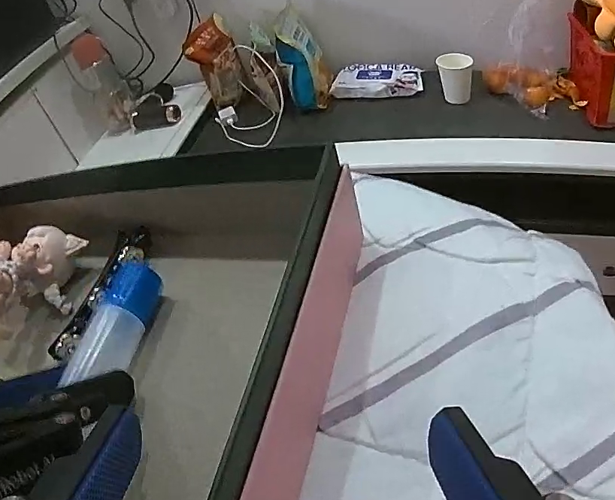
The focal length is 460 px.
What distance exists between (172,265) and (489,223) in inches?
6.72

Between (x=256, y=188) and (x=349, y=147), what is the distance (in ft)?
2.09

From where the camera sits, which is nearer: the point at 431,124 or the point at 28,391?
the point at 28,391

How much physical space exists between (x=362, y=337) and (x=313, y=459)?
0.182ft

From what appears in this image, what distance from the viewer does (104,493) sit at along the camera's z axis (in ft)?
0.25

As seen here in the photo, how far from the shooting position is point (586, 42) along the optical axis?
69.5 centimetres

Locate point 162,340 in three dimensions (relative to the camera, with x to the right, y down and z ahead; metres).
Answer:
(-0.070, 0.043, 0.215)

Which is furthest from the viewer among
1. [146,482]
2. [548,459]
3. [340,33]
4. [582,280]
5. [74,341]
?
[340,33]

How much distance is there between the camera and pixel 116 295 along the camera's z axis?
0.21m

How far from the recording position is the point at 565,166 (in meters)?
0.68

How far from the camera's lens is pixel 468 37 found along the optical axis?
0.88 m

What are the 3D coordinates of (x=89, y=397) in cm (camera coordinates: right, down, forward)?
(-8.1, 5.4, 15.3)

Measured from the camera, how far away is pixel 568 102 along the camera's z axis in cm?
79.9

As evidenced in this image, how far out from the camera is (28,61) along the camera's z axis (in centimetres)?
84.6

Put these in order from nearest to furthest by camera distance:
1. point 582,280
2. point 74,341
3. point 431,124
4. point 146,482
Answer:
point 146,482
point 582,280
point 74,341
point 431,124

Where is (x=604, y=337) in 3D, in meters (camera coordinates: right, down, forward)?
(0.124, 0.033, 0.162)

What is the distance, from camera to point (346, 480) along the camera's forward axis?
15.2 cm

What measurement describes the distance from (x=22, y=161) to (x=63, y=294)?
786mm

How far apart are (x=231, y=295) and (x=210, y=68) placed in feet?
2.90

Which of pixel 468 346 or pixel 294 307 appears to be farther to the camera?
pixel 468 346

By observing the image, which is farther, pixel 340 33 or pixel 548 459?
pixel 340 33

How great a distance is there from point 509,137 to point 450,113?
131 mm

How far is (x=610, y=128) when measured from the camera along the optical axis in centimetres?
72.7
